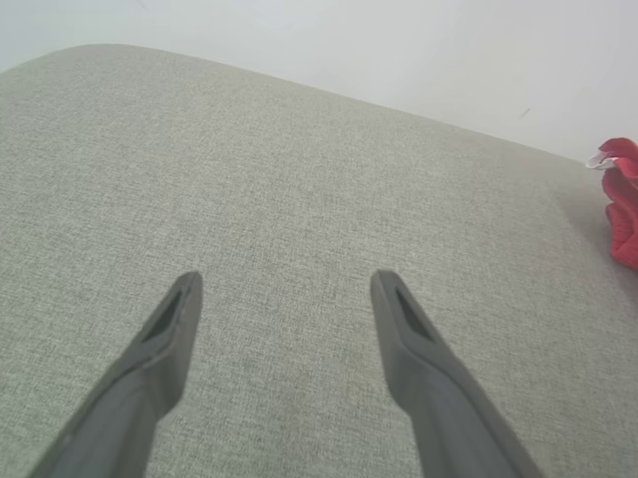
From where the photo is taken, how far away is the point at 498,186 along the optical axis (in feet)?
1.153

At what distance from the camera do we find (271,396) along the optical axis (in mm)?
177

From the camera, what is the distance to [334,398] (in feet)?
0.600

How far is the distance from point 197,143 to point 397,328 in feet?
0.825

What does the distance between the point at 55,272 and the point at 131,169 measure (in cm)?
9.1

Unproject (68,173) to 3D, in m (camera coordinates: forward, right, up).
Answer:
(0.248, -0.153, 0.040)

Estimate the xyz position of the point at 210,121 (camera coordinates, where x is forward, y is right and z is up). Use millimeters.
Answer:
(333, -85, 92)

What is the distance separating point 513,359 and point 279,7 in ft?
1.846

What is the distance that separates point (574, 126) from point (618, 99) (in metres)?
0.062

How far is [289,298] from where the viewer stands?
0.701ft

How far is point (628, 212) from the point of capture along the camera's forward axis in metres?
0.286

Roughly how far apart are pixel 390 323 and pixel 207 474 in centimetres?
11.0

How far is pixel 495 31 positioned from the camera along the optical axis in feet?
1.984

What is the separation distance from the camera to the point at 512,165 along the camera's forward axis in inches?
15.86

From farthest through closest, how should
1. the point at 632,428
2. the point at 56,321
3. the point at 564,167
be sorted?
the point at 564,167 → the point at 632,428 → the point at 56,321

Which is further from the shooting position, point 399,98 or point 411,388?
point 399,98

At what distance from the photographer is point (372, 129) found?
0.393 meters

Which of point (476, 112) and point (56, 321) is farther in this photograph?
point (476, 112)

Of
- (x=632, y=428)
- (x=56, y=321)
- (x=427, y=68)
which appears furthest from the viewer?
(x=427, y=68)

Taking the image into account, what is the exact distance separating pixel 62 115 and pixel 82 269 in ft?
0.536

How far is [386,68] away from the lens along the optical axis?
2.096ft

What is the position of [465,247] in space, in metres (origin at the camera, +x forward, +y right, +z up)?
(0.273, 0.092, -0.006)

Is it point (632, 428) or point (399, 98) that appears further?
point (399, 98)
